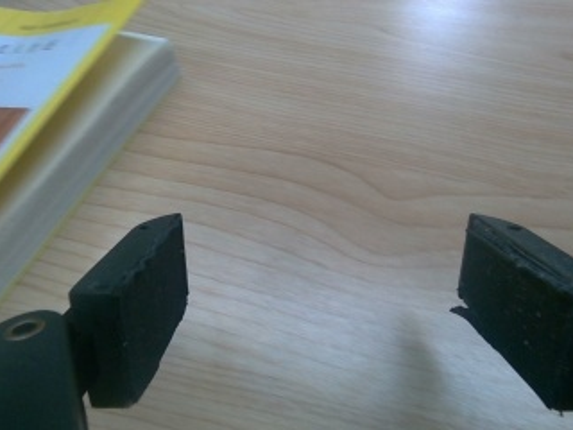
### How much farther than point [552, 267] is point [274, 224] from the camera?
About 0.074 m

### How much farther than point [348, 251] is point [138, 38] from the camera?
About 0.041 m

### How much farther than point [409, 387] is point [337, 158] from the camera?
About 0.047 m

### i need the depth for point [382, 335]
About 0.121 m

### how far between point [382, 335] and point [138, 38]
About 0.164 m

